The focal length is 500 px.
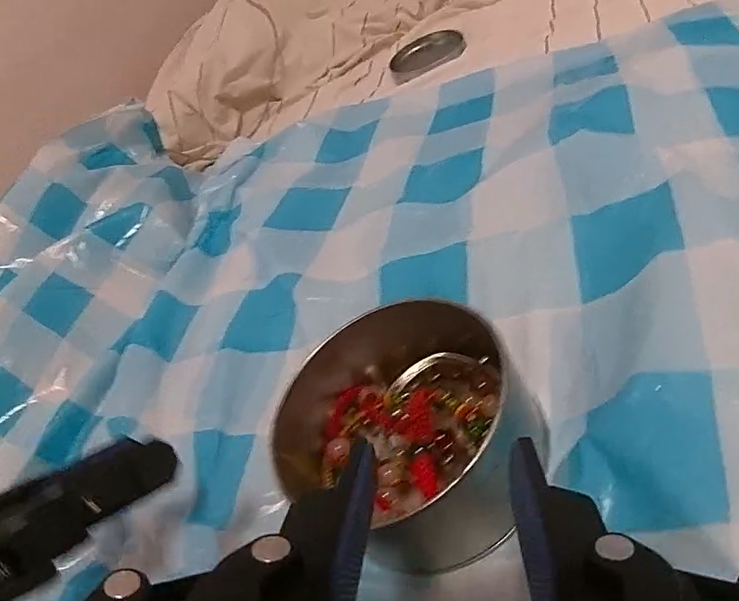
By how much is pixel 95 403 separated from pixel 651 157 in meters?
0.433

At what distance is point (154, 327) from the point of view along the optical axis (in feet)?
1.169

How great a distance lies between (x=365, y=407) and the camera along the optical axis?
0.666 ft

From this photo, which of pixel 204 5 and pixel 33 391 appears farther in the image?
pixel 204 5

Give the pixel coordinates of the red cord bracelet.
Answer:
[417, 422]

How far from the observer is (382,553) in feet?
0.521

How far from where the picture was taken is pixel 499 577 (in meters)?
0.149

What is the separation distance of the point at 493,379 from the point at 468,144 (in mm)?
224

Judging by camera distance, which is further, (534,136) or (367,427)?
(534,136)

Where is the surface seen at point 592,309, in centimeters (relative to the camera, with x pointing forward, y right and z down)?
(19.9, 9.5, 0.3)

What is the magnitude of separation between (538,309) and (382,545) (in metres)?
0.124

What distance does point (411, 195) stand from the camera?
335 mm

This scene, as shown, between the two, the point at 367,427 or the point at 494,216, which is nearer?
the point at 367,427

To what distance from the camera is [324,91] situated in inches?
26.09

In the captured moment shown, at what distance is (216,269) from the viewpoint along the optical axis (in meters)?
0.396

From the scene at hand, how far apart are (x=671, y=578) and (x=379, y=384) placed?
16.6cm

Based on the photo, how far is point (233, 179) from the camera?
1.475 ft

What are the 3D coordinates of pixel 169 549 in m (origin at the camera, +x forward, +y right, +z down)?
(0.243, -0.118, 0.136)
